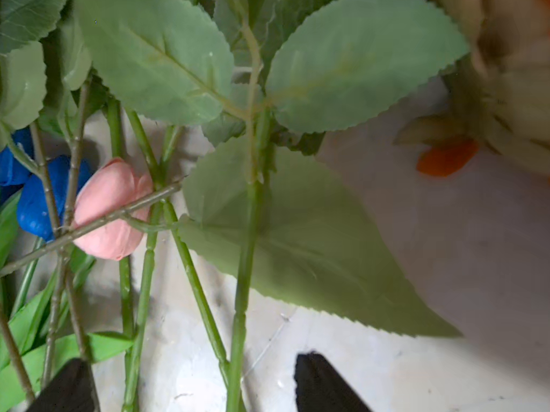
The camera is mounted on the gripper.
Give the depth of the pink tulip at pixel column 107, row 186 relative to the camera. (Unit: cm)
14.5
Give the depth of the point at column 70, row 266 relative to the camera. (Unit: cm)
17.1
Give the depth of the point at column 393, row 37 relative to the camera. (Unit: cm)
10.4
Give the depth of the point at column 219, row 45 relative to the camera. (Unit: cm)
10.0
